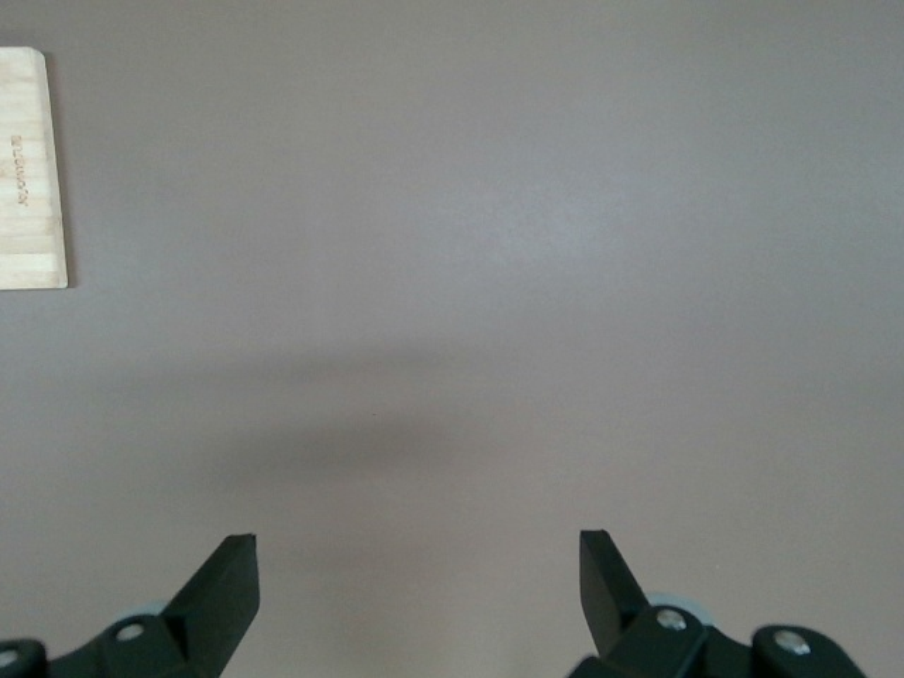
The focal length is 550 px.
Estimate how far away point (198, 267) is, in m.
0.58
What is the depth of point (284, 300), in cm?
58.0
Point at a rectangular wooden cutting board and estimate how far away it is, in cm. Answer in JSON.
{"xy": [33, 257], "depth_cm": 56.1}
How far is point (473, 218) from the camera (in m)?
0.57
